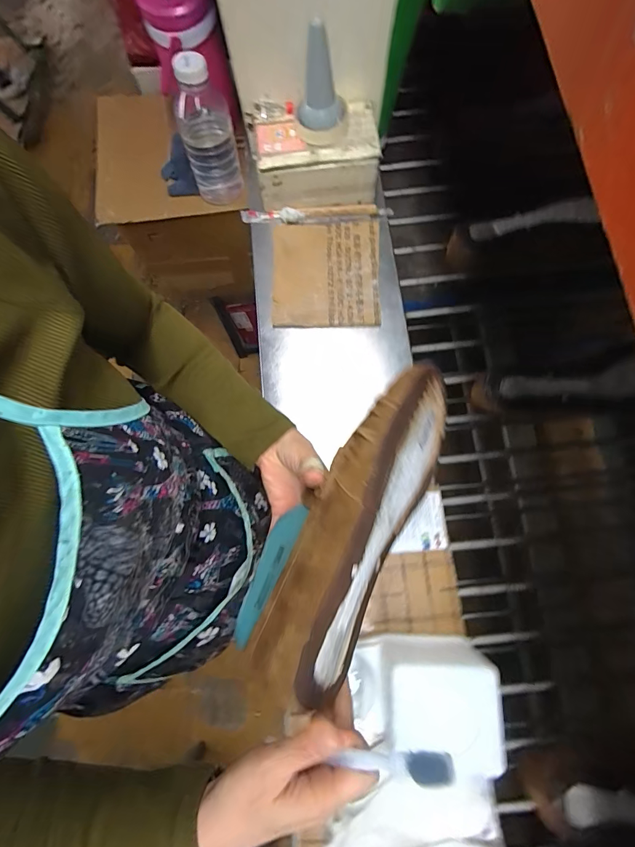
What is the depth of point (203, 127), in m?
0.65
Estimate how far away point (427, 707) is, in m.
0.39
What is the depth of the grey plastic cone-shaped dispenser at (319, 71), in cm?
54.7
